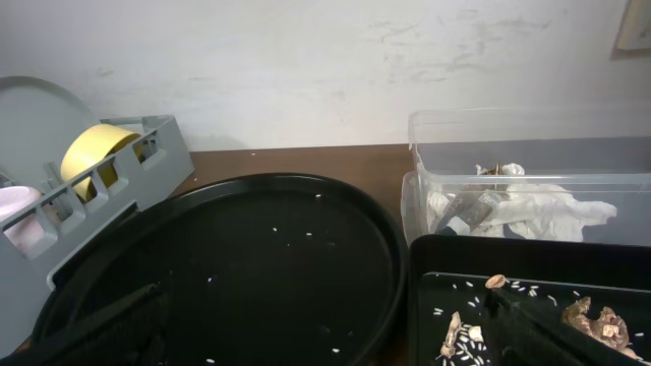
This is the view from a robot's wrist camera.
> Give the along-axis distance from the fingertip plane to the black tray at (556, 265).
16.4 centimeters
> How far do I need to slide sideways to line up with the black tray at (556, 265)?
20.8 centimeters right
